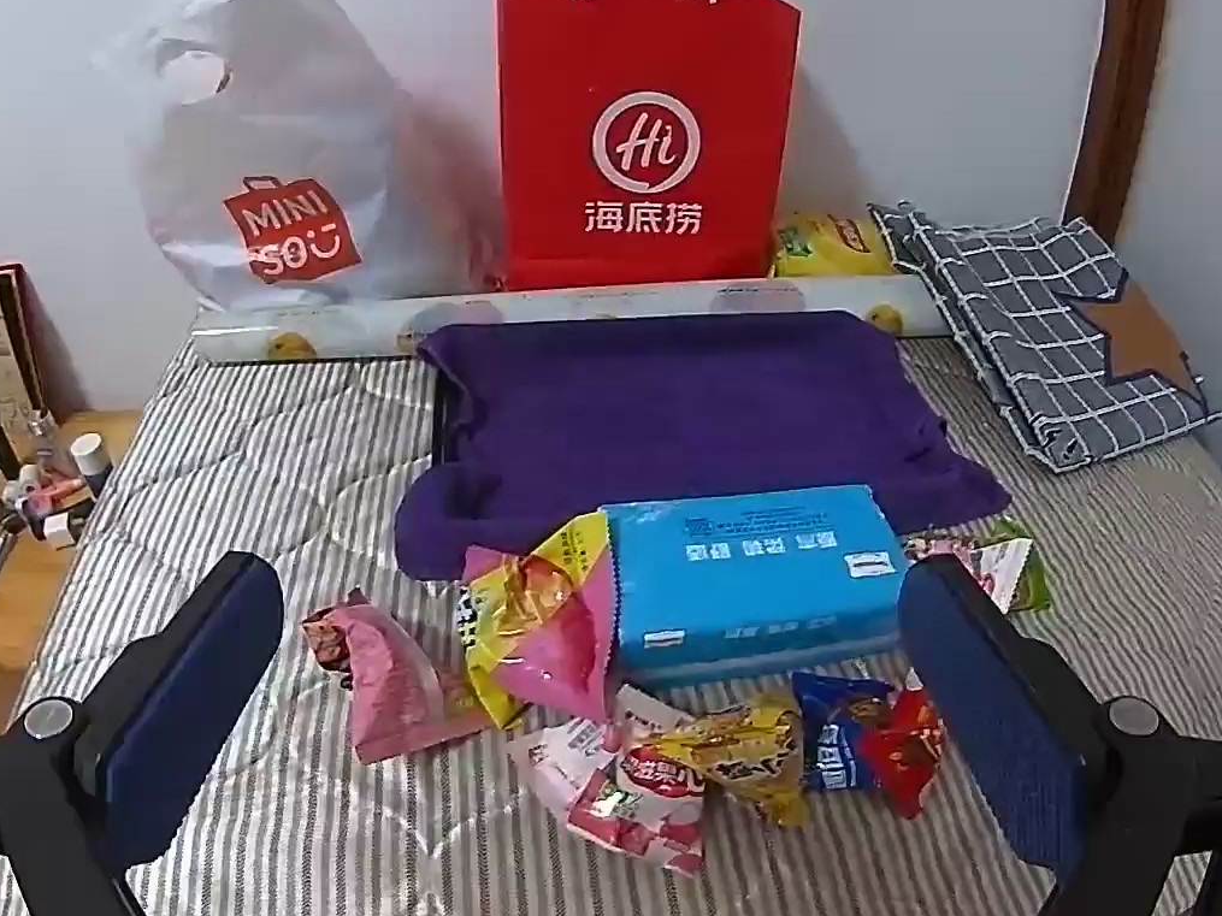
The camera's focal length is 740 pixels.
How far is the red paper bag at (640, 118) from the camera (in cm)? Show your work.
Real span ≈ 22.6 cm
Endpoints: (499, 124), (787, 113)
Apparent span = √((787 − 499)² + (124 − 113)²) = 288 px
Distance = focal length × real span / apparent span = 740 × 22.6 / 288 = 58.1 cm
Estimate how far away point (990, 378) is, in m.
0.54
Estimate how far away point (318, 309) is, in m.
0.56
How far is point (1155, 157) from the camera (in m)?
0.64
